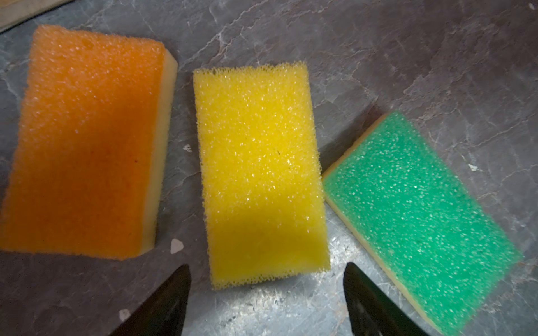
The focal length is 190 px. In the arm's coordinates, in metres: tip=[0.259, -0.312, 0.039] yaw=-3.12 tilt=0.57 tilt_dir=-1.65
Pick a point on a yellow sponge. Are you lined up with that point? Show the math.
Yellow sponge: at (262, 175)
Spot straight below the gripper: (263, 267)
Offset right in the picture ≈ -0.001 m
Offset up in the picture ≈ 0.047 m
Picture right, in the arm's axes = (cos(yaw), sin(yaw)) = (cos(-3.12), sin(-3.12)) = (-1.000, -0.022)
Picture up, in the arm's axes = (-sin(yaw), cos(yaw)) = (0.022, -1.000)
Move = offset right × picture right + offset up × picture up = -0.001 × (-1.000, -0.022) + 0.047 × (0.022, -1.000) = (0.002, -0.047) m
Target = tip + move = (0.259, -0.312) + (0.002, -0.047) = (0.261, -0.359) m
Distance to move = √(0.002² + (-0.047)²) = 0.047 m
Lined up (within 0.02 m)? 0.047 ≥ 0.02, so no
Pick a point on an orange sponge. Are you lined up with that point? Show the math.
Orange sponge: at (87, 145)
Spot straight below the gripper: (263, 267)
Offset right in the picture ≈ -0.096 m
Offset up in the picture ≈ 0.062 m
Picture right, in the arm's axes = (cos(yaw), sin(yaw)) = (cos(-3.12), sin(-3.12)) = (-1.000, -0.022)
Picture up, in the arm's axes = (-sin(yaw), cos(yaw)) = (0.022, -1.000)
Move = offset right × picture right + offset up × picture up = -0.096 × (-1.000, -0.022) + 0.062 × (0.022, -1.000) = (0.097, -0.060) m
Target = tip + move = (0.259, -0.312) + (0.097, -0.060) = (0.356, -0.372) m
Distance to move = √(0.097² + (-0.060)²) = 0.114 m
Lined up (within 0.02 m)? 0.114 ≥ 0.02, so no
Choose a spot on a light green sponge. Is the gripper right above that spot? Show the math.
Light green sponge: at (419, 214)
Spot straight below the gripper: (263, 267)
Offset right in the picture ≈ 0.094 m
Offset up in the picture ≈ 0.025 m
Picture right, in the arm's axes = (cos(yaw), sin(yaw)) = (cos(-3.12), sin(-3.12)) = (-1.000, -0.022)
Picture up, in the arm's axes = (-sin(yaw), cos(yaw)) = (0.022, -1.000)
Move = offset right × picture right + offset up × picture up = 0.094 × (-1.000, -0.022) + 0.025 × (0.022, -1.000) = (-0.093, -0.027) m
Target = tip + move = (0.259, -0.312) + (-0.093, -0.027) = (0.166, -0.339) m
Distance to move = √((-0.093)² + (-0.027)²) = 0.097 m
Lined up (within 0.02 m)? 0.097 ≥ 0.02, so no
